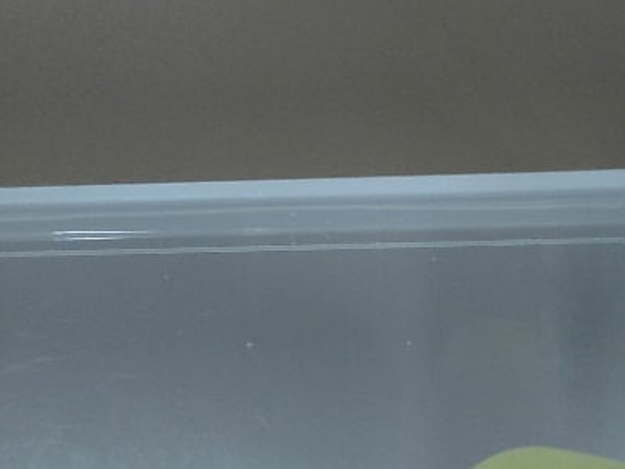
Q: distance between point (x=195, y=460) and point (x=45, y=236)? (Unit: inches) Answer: 3.9 inches
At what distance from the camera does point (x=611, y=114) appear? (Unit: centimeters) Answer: 26.2 centimeters
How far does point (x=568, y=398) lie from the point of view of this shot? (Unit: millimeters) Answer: 260 millimeters
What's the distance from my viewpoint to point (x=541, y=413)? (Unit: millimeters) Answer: 261 millimeters
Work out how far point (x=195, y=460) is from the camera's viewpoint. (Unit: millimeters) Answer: 278 millimeters
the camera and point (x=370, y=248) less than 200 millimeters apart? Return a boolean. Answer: false
